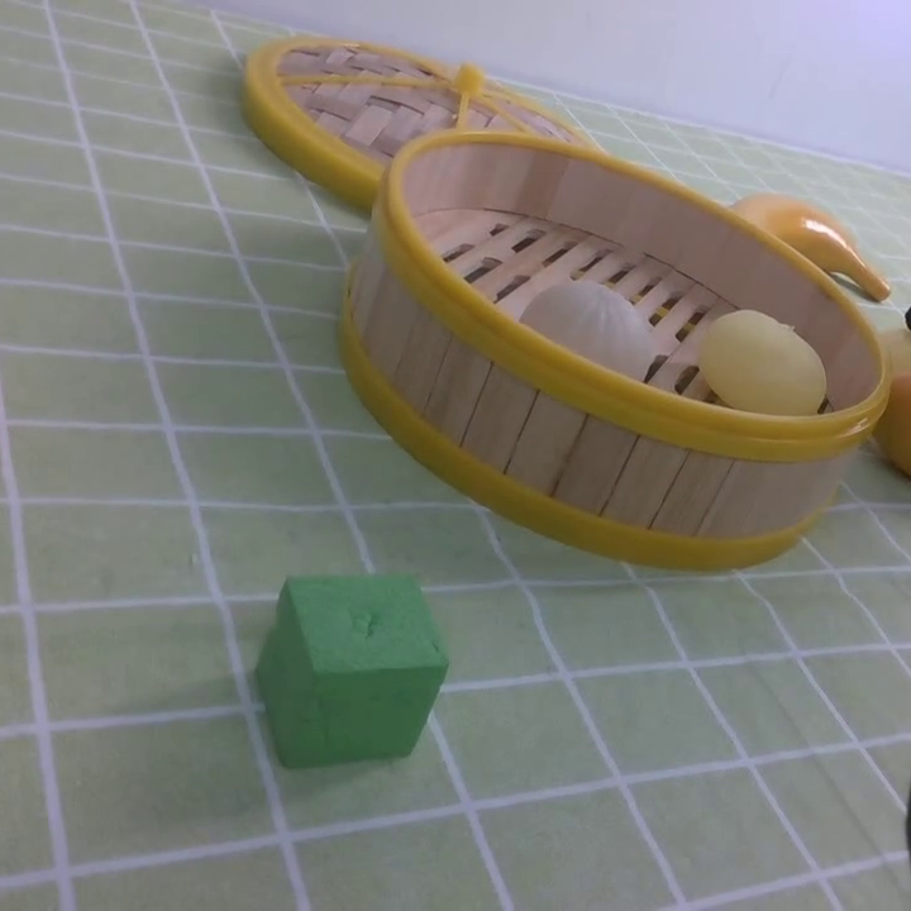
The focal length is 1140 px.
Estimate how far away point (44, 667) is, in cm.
27.8
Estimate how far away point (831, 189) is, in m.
0.91
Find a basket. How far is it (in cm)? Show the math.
Location: (672, 482)
Endpoints: (362, 253), (845, 460)
Span in the image = √((845 - 362)² + (460 - 253)²) = 525 px
Real span ≈ 19.2 cm
Distance = focal length · real span / span in the image = 1140 · 19.2 / 525 = 41.7 cm
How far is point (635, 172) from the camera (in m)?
0.55
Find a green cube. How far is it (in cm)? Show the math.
Location: (352, 656)
Endpoints: (350, 577), (353, 761)
Span in the image = √((353 - 350)² + (761 - 577)²) = 184 px
Real span ≈ 4.6 cm
Distance = focal length · real span / span in the image = 1140 · 4.6 / 184 = 28.5 cm
